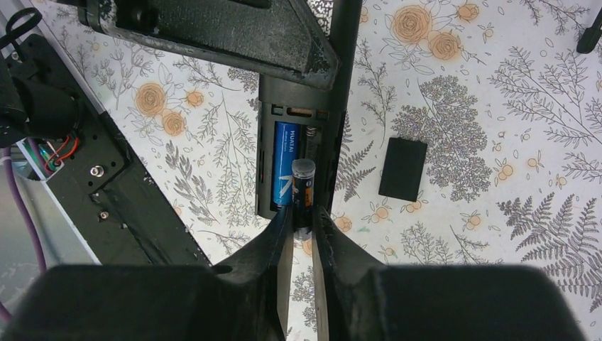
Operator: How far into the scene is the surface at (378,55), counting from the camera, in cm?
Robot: 32.0 centimeters.
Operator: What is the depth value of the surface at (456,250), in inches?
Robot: 12.6 inches.
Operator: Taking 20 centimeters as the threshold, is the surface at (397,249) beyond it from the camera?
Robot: Yes.
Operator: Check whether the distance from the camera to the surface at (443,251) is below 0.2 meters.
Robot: No.
